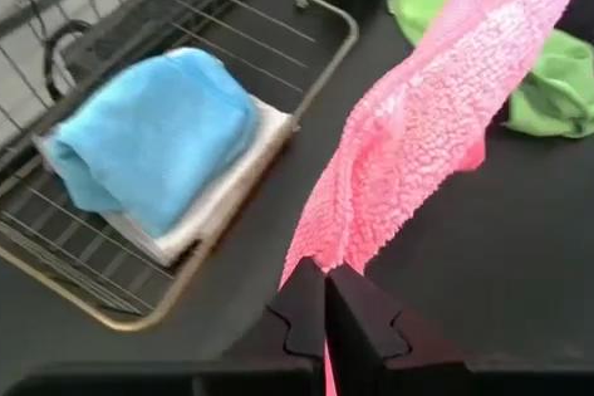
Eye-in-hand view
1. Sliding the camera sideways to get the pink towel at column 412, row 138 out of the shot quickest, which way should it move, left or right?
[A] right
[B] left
B
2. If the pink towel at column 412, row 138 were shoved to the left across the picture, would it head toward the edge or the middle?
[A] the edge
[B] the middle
B
